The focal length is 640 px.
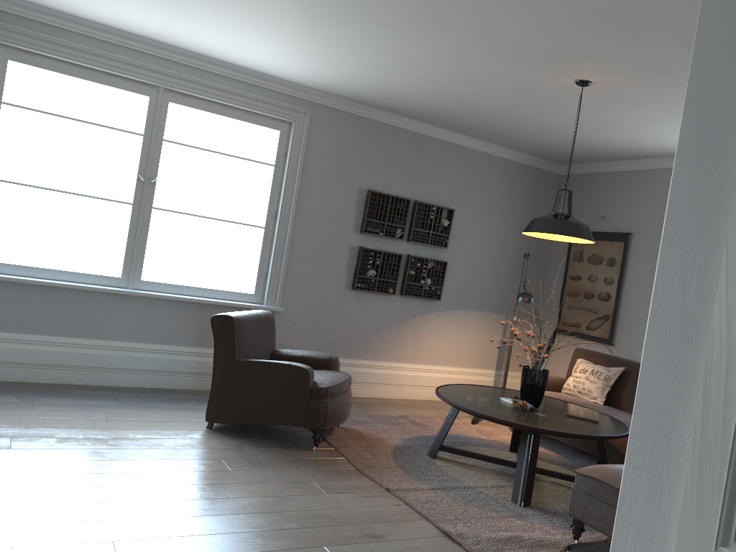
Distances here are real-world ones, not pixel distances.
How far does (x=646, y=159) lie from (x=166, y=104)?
4.48 metres

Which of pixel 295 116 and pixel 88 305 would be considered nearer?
pixel 88 305

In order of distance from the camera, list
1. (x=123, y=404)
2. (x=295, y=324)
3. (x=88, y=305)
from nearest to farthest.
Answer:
(x=123, y=404) → (x=88, y=305) → (x=295, y=324)

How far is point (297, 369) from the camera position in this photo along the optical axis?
165 inches

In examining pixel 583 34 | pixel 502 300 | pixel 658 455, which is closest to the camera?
pixel 658 455

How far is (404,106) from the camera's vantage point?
18.8 ft

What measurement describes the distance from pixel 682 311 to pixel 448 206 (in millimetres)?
5277

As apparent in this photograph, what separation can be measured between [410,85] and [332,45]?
879mm

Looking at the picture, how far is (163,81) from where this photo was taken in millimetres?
5092

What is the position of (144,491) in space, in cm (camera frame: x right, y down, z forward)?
(-110, 108, 313)

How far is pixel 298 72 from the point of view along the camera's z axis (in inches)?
205

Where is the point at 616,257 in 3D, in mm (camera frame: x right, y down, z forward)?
(2501, -143, 6420)

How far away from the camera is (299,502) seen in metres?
3.31

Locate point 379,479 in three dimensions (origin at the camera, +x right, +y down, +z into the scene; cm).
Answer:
(7, 125, 384)

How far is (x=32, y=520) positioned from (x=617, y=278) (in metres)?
5.47

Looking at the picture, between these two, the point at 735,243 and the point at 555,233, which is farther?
the point at 555,233

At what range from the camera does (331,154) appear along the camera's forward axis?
19.3ft

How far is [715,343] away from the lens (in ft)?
4.05

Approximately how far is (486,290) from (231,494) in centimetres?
423

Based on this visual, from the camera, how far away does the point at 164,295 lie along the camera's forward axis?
17.0 feet

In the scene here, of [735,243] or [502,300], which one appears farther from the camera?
[502,300]

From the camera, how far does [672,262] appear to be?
137cm

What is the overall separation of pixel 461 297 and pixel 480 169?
1.36 m
